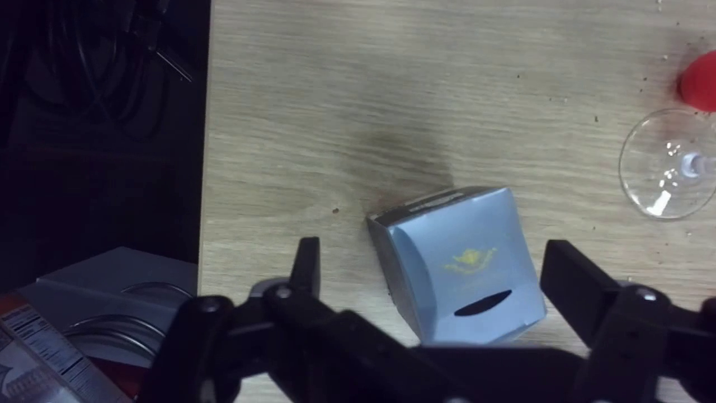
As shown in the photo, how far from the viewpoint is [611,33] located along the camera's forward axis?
0.28 m

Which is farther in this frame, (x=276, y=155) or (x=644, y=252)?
(x=644, y=252)

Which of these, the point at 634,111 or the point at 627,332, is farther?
the point at 634,111

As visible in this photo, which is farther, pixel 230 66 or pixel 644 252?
pixel 644 252

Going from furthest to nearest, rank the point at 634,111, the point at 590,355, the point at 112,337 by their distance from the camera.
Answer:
the point at 112,337, the point at 634,111, the point at 590,355

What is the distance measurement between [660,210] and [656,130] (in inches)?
2.25

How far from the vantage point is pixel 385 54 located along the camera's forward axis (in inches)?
10.39

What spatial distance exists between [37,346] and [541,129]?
1.546 ft

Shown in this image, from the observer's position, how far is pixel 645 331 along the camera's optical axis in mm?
93

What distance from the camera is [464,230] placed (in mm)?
186

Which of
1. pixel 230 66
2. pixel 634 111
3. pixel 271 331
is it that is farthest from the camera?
pixel 634 111

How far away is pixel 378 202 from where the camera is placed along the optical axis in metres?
0.27

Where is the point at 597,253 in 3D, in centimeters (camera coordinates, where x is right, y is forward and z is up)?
(16.9, 29.0, -3.5)

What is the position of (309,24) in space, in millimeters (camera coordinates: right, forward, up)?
(-31, 257, 112)

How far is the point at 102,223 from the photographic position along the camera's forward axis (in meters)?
0.93

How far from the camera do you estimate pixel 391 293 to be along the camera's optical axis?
0.26 metres

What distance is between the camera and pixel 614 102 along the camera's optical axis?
283mm

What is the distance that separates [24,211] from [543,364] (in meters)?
1.13

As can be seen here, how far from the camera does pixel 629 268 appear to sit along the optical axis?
0.29 meters

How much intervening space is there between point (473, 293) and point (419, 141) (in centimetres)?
11.7

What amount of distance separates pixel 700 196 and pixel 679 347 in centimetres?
24.3

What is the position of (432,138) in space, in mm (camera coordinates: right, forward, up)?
(49, 271, 43)

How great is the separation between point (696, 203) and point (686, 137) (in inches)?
1.88
